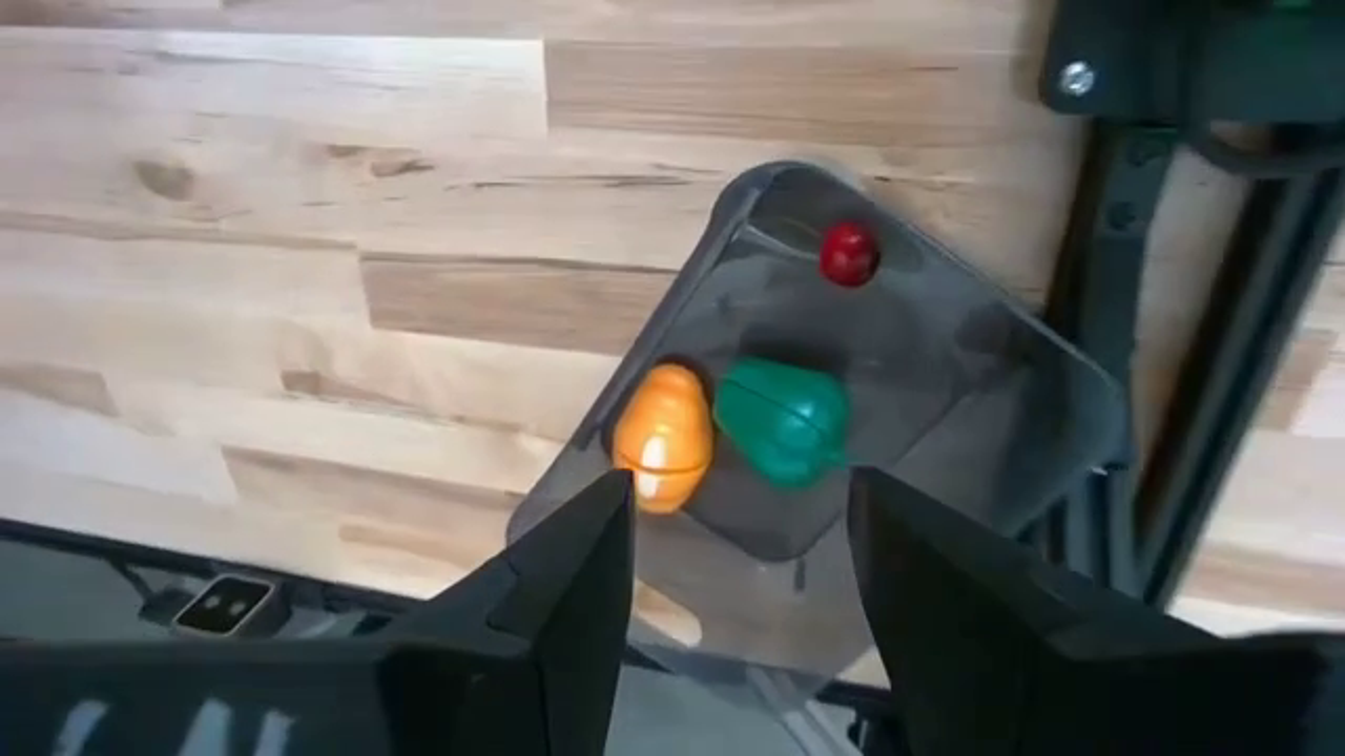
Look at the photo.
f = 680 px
Distance (the red berry at (845, 253), the tupperware at (957, 358)): 3 inches.
the orange fruit max extent: 3 inches.
distance from the orange fruit at (663, 439) to the green vegetable at (782, 423): 2 inches.
the red berry distance from viewpoint: 10 inches.
